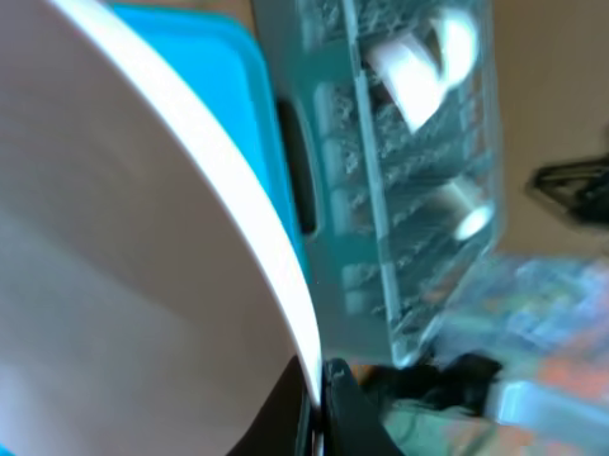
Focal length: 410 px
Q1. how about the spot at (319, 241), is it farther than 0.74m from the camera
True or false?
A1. False

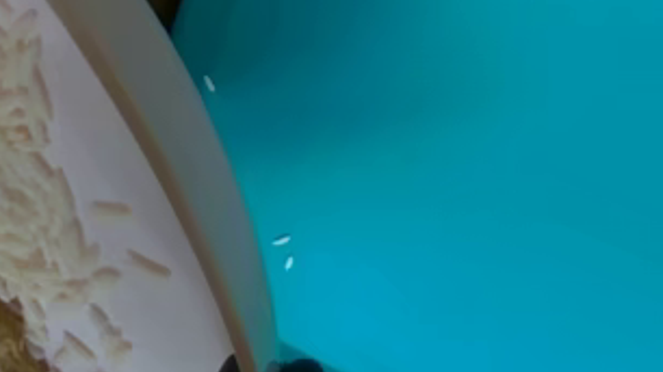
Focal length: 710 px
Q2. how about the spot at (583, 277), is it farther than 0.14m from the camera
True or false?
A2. True

